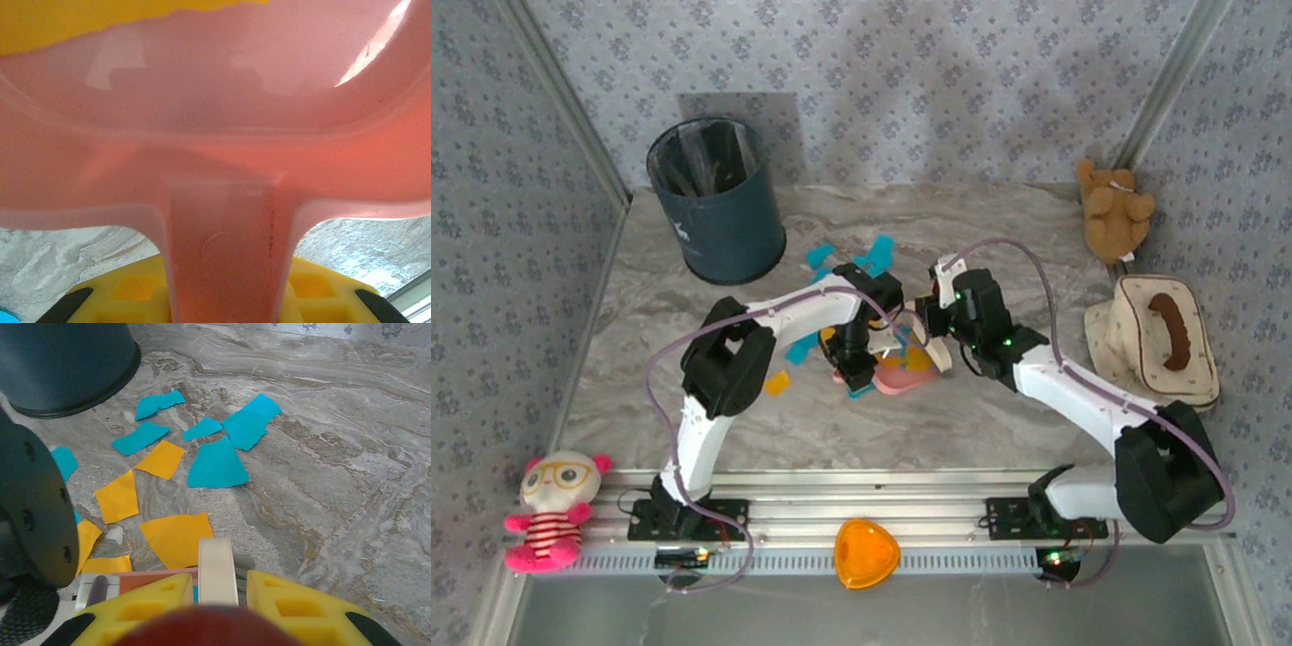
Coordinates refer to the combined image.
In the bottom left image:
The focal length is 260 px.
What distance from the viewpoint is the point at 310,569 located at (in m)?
0.238

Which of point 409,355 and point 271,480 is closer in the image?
point 271,480

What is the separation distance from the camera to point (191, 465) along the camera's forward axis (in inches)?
12.46

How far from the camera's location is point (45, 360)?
1.087ft

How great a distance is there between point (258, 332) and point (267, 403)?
0.588 feet

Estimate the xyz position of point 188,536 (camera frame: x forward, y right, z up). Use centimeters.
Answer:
(26.9, -2.9, -5.3)

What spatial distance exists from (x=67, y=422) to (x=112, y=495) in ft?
0.537

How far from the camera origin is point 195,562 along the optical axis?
0.254 m

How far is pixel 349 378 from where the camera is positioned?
36.3cm

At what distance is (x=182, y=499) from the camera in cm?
29.3

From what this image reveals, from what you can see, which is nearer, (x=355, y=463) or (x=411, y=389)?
(x=355, y=463)

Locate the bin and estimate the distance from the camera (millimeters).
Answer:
(60, 363), 341 millimeters

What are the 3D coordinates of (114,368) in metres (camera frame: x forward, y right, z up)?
(0.394, -0.154, 0.176)

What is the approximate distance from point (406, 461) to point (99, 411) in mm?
405

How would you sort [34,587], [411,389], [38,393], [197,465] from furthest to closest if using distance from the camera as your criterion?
[38,393] → [411,389] → [197,465] → [34,587]

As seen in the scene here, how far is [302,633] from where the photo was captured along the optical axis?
0.059 metres

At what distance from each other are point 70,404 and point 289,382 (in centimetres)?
32.0

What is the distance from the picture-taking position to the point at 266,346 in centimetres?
42.6

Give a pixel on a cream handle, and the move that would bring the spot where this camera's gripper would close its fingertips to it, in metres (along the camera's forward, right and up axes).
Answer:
(216, 562), offset (0.007, -0.001, 0.006)

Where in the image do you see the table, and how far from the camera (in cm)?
[350, 458], 29.5 cm
